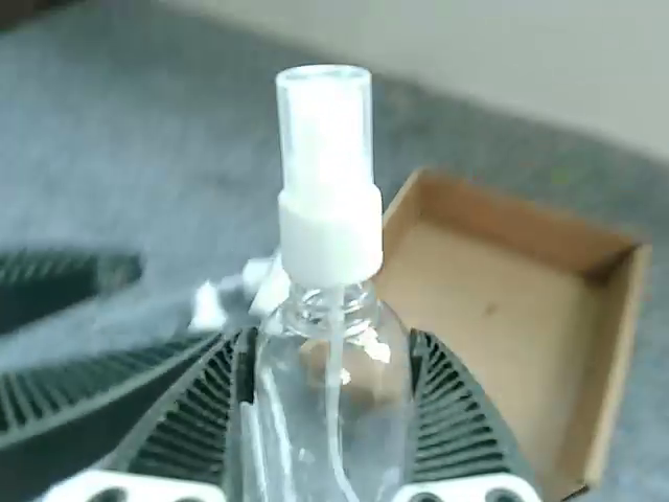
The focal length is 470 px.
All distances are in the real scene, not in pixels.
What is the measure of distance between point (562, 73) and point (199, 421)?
0.408 m

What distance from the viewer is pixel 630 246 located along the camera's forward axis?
291mm

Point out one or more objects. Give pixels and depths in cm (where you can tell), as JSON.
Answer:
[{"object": "open cardboard box", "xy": [523, 304], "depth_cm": 30.3}, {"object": "clear bottle", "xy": [330, 366]}]

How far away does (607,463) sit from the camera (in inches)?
9.68

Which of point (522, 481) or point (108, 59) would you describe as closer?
point (522, 481)

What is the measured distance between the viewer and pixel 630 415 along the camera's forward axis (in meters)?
0.261

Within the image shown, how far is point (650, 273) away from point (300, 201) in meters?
0.312

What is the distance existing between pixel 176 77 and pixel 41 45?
17.3 centimetres

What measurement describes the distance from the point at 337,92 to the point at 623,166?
1.220 ft

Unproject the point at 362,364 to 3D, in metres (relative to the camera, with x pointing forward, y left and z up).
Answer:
(0.103, -0.003, -0.025)

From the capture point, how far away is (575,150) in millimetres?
388

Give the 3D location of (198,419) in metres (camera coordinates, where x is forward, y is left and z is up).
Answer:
(0.089, 0.028, -0.032)

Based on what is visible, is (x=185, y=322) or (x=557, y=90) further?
(x=557, y=90)

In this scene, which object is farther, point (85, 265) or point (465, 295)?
point (465, 295)

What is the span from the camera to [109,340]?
29.3cm

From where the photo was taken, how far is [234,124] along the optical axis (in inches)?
16.36

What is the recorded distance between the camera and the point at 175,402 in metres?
0.091

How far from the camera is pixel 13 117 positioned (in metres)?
0.428
